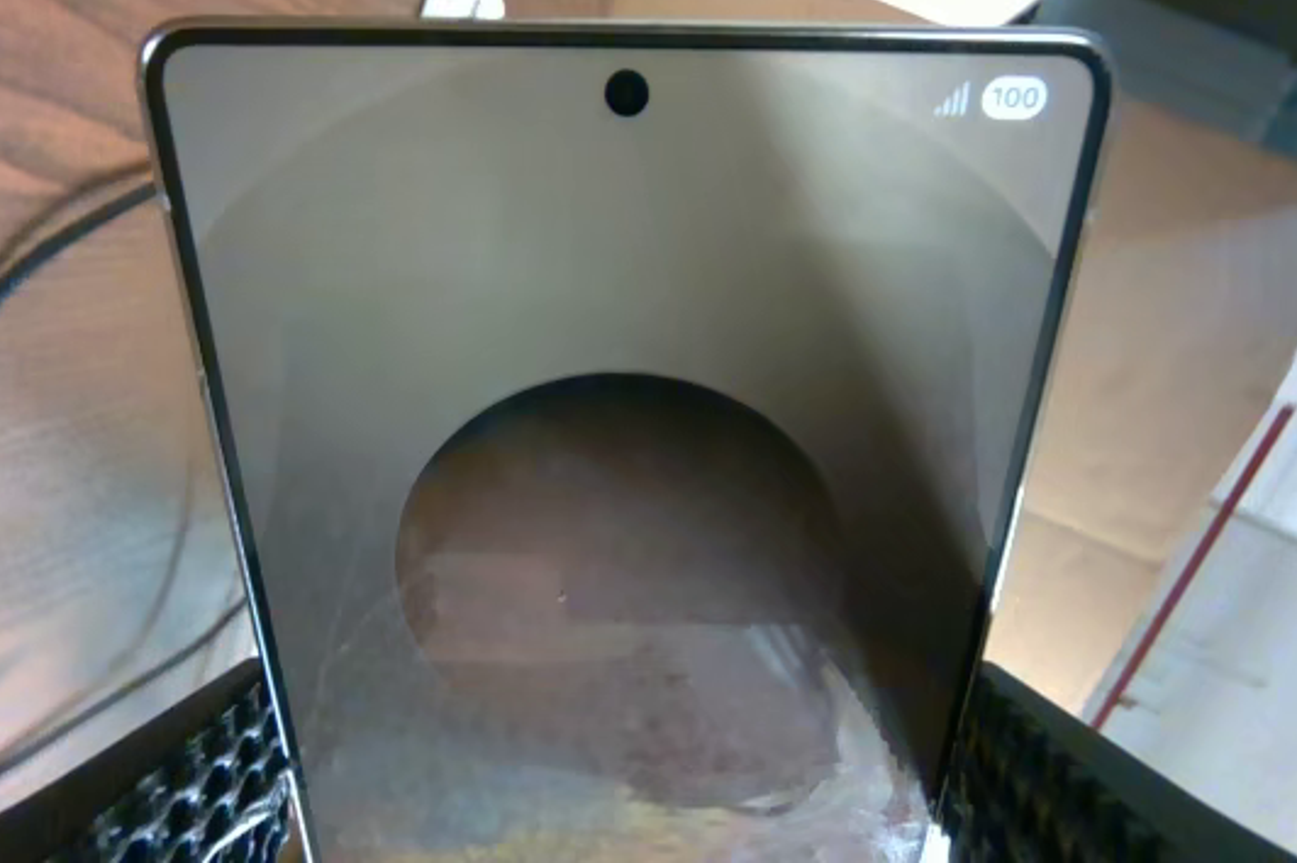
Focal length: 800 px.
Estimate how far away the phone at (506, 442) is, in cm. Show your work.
Actual size ≈ 8.0 cm
Endpoints: (217, 440), (1026, 447)
Size in the image = √((1026 - 217)² + (447 - 440)²) = 809 px
Depth = focal length × actual size / size in the image = 800 × 8.0 / 809 = 7.9 cm
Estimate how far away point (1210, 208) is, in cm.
77.5
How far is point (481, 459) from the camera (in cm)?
8.0
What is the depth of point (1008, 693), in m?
0.08
